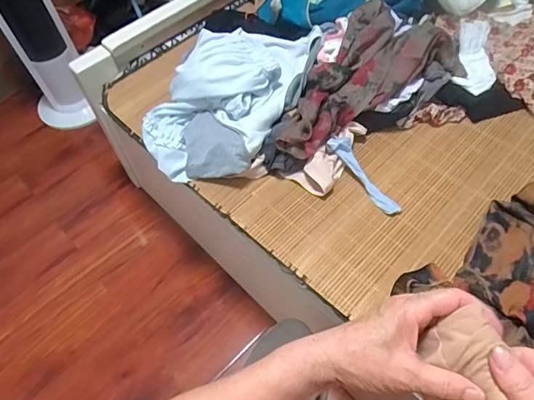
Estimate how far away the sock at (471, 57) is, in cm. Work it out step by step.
Opposite edges: (483, 20), (472, 94)
True size ≈ 17.3 cm
Size in pixels = √((483 − 472)² + (94 − 20)²) = 75 px
Focal length ≈ 420 px
Depth = focal length × true size / size in pixels = 420 × 17.3 / 75 = 96.9 cm
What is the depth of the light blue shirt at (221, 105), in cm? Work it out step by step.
Opposite edges: (159, 169), (320, 30)
True size ≈ 45.0 cm
Size in pixels = √((320 − 159)² + (169 − 30)²) = 213 px
Depth = focal length × true size / size in pixels = 420 × 45.0 / 213 = 88.7 cm
